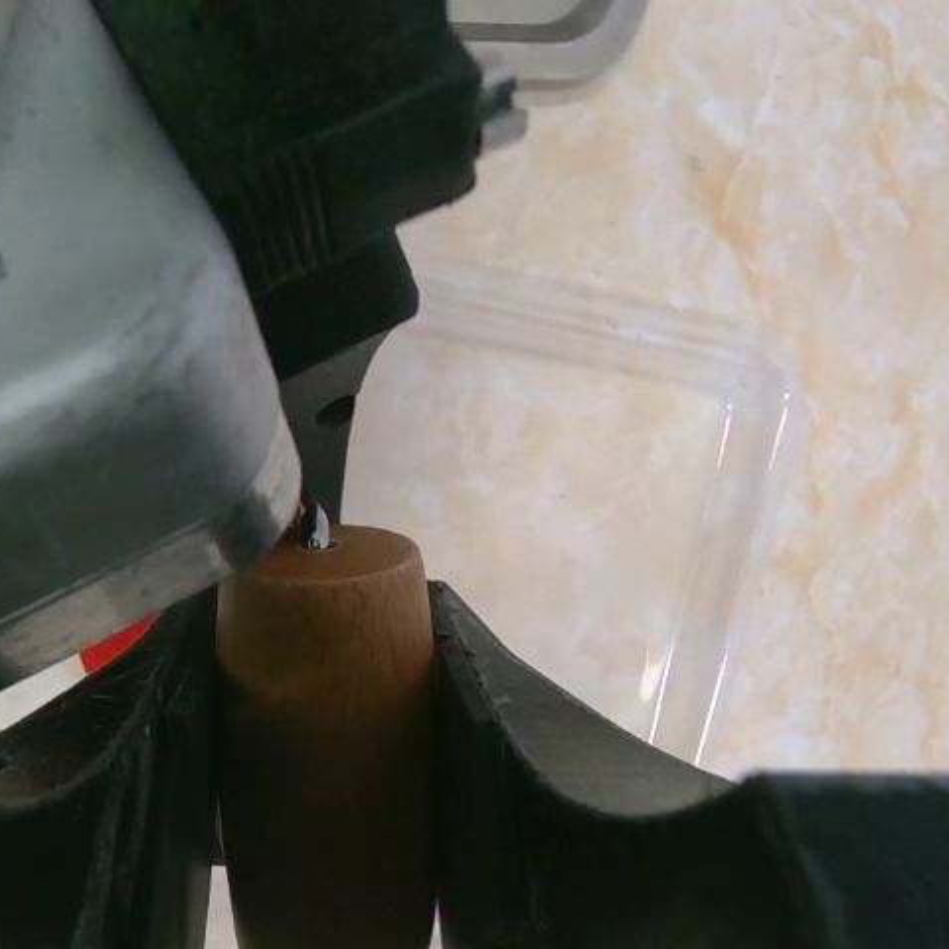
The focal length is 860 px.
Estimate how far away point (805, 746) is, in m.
0.39
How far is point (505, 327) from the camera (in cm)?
30.1
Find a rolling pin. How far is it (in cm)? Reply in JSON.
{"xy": [323, 613], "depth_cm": 10.1}
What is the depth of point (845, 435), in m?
0.36
